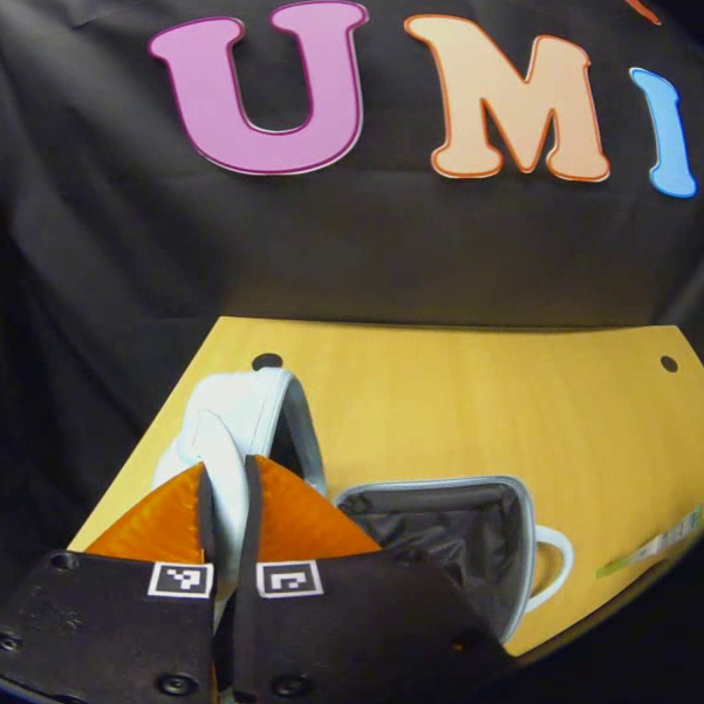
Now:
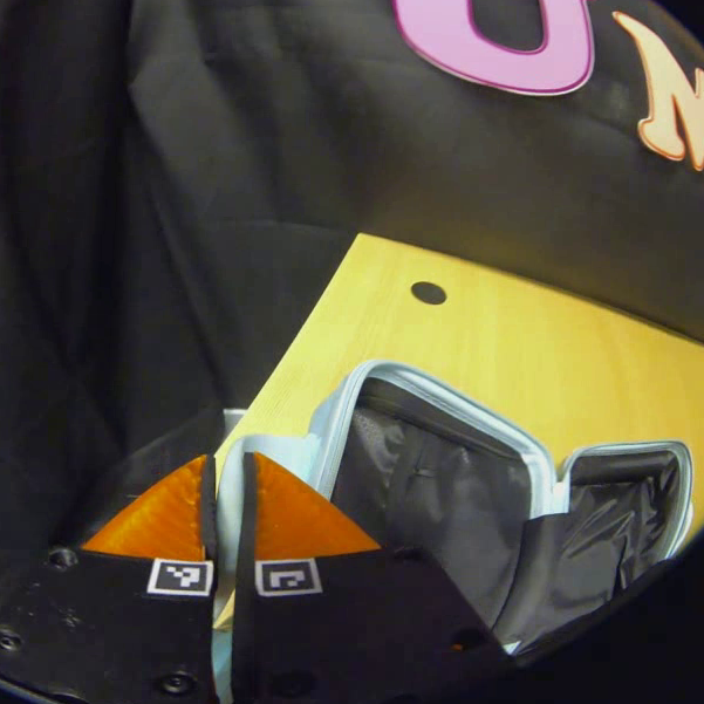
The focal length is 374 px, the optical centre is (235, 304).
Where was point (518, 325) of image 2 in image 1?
[352, 373]
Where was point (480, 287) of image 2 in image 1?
[321, 345]
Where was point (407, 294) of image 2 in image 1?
[248, 368]
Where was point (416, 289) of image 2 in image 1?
[256, 362]
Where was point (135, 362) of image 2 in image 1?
[72, 444]
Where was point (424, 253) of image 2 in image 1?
[273, 324]
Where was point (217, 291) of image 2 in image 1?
[125, 377]
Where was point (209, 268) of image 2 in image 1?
[112, 361]
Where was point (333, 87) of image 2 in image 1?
[154, 207]
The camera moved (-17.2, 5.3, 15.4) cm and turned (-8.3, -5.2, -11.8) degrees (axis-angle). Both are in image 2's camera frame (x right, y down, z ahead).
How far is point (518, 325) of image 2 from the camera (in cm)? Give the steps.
Same point in image 1: (352, 373)
Lens distortion: too large to triangulate
Depth by eye ≈ 40.5 cm
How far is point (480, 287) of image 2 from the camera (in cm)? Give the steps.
Same point in image 1: (321, 345)
Lens distortion: too large to triangulate
Depth by eye ≈ 47.6 cm
